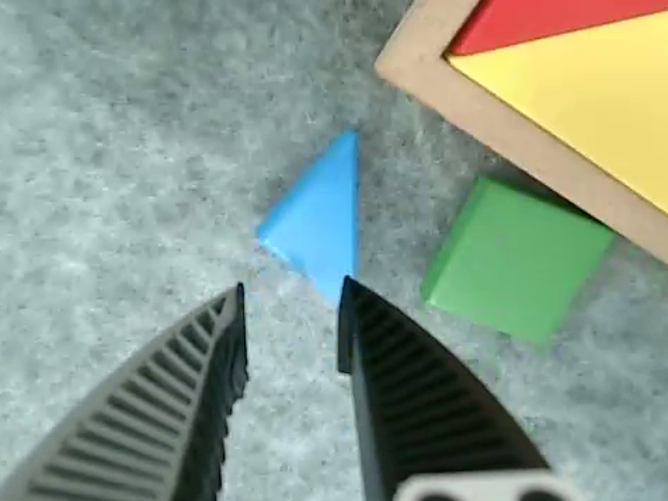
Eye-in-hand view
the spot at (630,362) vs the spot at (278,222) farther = spot at (630,362)
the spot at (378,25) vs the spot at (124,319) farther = spot at (124,319)
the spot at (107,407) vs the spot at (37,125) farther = spot at (37,125)
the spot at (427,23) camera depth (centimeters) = 13.1
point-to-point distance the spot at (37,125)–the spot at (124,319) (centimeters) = 5.6
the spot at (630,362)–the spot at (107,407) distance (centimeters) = 15.0
